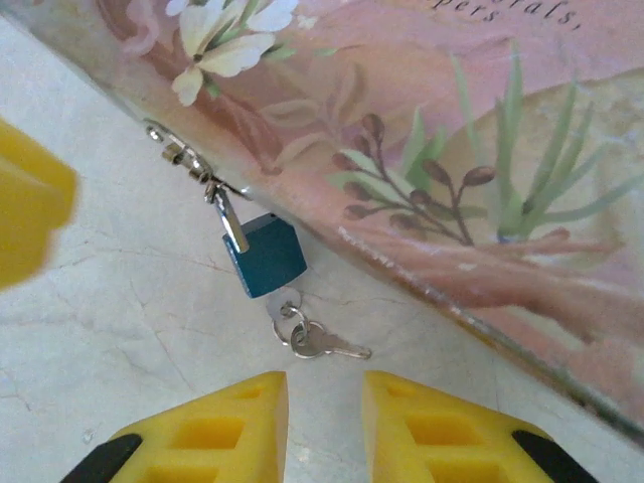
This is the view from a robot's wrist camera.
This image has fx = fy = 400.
> in this photo, which way does the pink flower-patterned tin at [423, 131] have to slide to end up at the small blue padlock at [264, 257]: right or left?
Left.
> To get the pink flower-patterned tin at [423, 131] onto the small blue padlock at [264, 257], is the required image direction down or up?
Down.
> Suppose the small blue padlock at [264, 257] doesn't move. Would the pink flower-patterned tin at [423, 131] have to travel farther from the camera or closer to the camera to reach it?
Farther.
